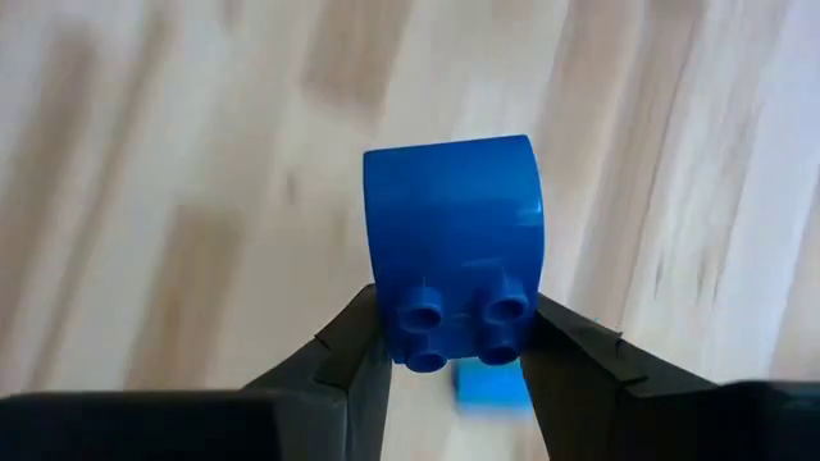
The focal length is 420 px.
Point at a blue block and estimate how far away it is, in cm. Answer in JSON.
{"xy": [454, 209], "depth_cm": 7.7}
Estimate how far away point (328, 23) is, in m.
0.23
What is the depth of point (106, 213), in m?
0.22
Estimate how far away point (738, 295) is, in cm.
24.2
